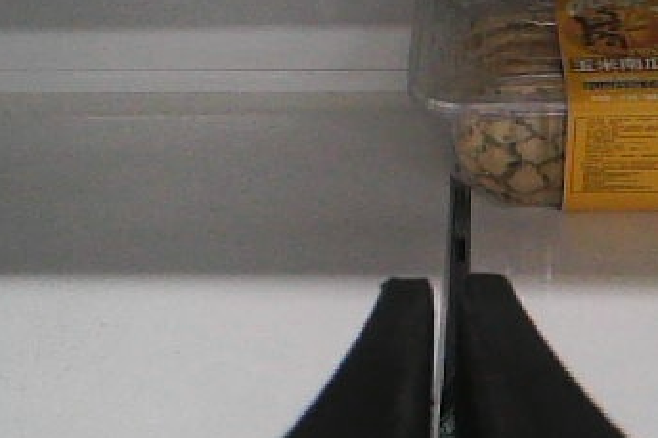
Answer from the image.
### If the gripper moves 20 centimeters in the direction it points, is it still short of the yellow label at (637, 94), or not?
Yes

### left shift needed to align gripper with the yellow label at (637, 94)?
No

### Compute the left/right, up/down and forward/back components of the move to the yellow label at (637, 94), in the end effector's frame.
10.6 centimeters to the right, 9.7 centimeters down and 35.8 centimeters forward

